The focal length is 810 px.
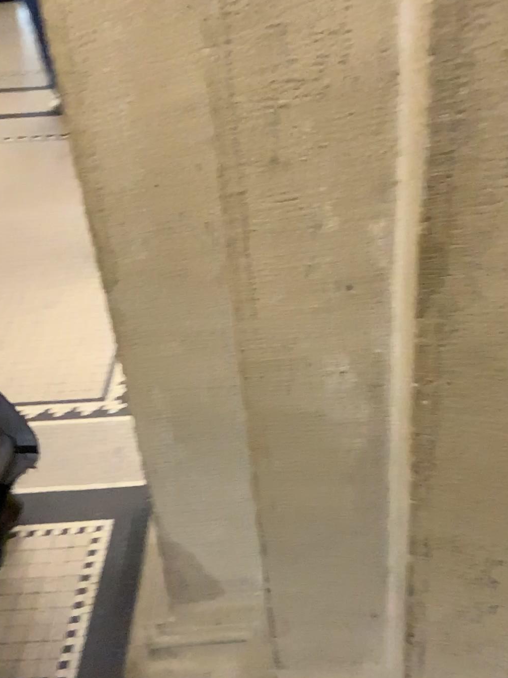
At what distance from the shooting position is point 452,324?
2.44 feet

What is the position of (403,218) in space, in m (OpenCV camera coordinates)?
(0.13, -0.11, 0.72)

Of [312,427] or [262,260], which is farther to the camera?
[312,427]

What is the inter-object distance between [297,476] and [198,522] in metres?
0.32

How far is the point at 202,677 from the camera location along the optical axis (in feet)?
4.54

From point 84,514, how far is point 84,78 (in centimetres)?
131

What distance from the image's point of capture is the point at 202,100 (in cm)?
94

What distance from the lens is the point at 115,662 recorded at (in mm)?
1619

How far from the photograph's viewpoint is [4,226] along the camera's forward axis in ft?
11.9

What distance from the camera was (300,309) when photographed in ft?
2.96

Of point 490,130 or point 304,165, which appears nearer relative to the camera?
point 490,130

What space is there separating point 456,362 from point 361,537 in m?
0.41

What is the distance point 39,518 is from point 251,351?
1.28m

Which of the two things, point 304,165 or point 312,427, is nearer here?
point 304,165

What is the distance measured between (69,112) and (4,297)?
2.20 meters

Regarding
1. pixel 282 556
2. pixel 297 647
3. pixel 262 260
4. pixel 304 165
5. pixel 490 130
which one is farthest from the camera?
pixel 297 647

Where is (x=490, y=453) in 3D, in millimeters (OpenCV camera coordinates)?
(246, 119, 825)

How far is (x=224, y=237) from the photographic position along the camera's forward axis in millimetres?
865

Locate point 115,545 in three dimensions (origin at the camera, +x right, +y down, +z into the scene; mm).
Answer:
(-328, 486, 1900)

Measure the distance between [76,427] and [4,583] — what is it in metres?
0.58

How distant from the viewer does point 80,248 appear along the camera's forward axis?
337 centimetres

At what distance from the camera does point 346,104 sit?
0.78 metres

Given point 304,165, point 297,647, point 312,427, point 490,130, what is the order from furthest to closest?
point 297,647
point 312,427
point 304,165
point 490,130
